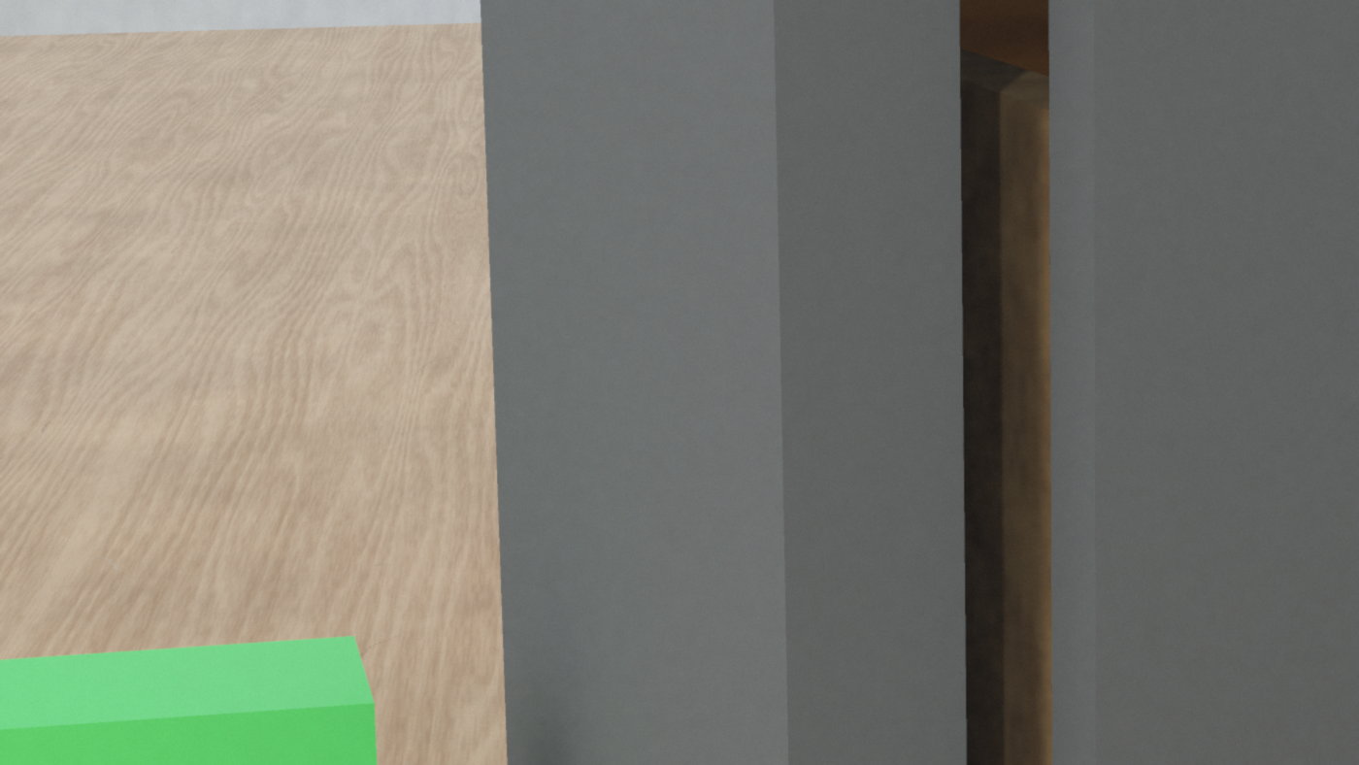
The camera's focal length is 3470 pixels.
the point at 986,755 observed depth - 12.8 inches
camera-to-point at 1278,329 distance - 11.0 inches
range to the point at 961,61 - 13.2 inches
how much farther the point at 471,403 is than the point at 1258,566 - 19.2 inches
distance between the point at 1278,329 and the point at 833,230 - 1.5 inches
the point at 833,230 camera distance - 11.2 inches
